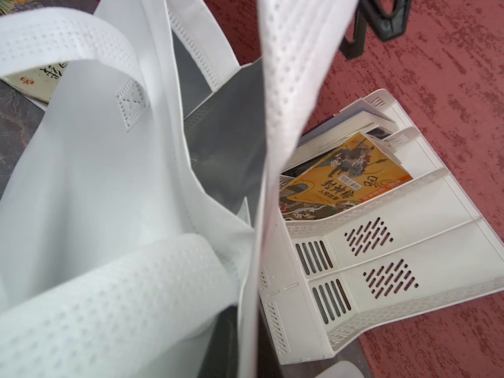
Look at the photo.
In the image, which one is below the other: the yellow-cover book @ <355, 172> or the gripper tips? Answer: The gripper tips.
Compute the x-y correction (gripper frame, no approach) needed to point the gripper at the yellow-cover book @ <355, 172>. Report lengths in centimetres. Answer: Right by 17.8 centimeters, down by 8.2 centimeters.
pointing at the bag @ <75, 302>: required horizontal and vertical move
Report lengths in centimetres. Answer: Left by 4.2 centimeters, up by 3.1 centimeters.
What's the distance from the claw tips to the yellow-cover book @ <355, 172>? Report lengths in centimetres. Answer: 33.9 centimeters.
